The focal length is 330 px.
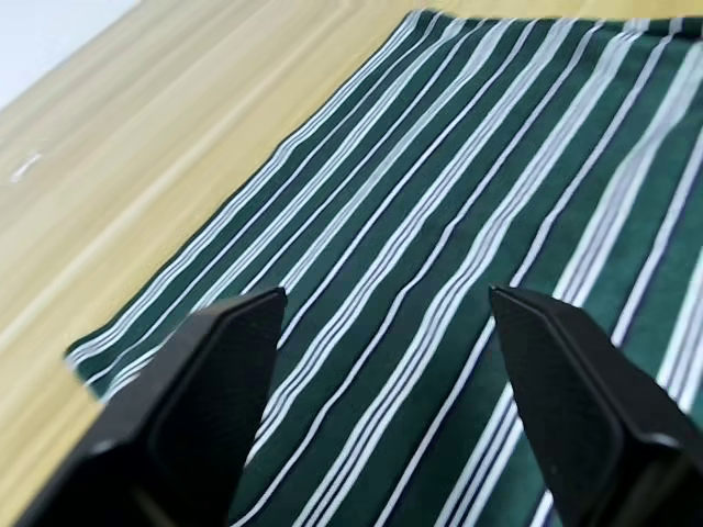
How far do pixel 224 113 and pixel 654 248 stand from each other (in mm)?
291

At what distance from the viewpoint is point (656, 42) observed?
0.17 metres

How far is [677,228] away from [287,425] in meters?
0.16

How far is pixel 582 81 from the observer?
0.18 meters

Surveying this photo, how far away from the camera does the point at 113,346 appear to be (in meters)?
0.18

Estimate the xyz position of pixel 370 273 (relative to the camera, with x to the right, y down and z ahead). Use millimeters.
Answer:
(5, -4, 154)

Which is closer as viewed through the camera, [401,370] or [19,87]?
[401,370]

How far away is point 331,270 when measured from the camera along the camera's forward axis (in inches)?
6.37

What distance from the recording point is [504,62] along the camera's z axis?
8.02 inches

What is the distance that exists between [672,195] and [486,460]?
0.405 feet

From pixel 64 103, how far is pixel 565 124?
50.1 centimetres

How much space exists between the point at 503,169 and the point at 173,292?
0.612 ft

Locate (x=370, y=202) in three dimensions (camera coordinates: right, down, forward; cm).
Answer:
(0.6, -4.2, 17.8)

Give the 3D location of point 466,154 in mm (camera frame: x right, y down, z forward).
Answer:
(56, -67, 176)

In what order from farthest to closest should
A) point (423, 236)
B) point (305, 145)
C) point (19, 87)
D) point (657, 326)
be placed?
point (19, 87) → point (305, 145) → point (423, 236) → point (657, 326)

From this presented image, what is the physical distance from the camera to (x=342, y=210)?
7.14 inches

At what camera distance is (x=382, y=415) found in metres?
0.12

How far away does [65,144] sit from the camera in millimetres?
320

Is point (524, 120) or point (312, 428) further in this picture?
point (524, 120)

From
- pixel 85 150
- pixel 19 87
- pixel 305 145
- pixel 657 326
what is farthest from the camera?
pixel 19 87

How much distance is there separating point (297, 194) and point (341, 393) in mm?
123

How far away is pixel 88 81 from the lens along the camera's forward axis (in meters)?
0.39

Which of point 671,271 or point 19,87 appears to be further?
point 19,87
